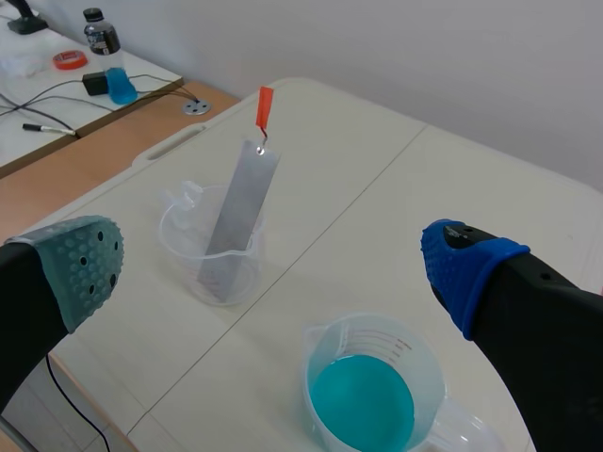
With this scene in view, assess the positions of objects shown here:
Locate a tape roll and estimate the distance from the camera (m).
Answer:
(67, 59), 1.110 m

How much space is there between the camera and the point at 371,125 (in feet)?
1.860

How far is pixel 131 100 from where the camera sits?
38.67 inches

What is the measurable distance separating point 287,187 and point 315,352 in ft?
0.834

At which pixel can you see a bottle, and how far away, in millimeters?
[105,61], 907 millimeters

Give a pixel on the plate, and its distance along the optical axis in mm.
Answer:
(236, 213), 341 mm

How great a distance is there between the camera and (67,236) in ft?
0.284

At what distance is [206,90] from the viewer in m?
1.042

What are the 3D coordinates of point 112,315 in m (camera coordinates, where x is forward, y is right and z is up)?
(0.352, -0.187, -0.089)

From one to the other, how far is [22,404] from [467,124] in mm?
1530

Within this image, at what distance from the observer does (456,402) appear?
306 mm

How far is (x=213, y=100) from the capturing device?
1.008m

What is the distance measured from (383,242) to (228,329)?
193 millimetres

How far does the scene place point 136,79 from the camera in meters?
1.058

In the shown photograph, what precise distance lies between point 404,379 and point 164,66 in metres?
1.171

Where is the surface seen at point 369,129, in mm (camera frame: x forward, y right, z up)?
(559, 95, 143)

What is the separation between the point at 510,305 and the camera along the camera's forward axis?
0.079m

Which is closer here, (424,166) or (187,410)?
(187,410)

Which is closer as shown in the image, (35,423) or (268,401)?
(268,401)
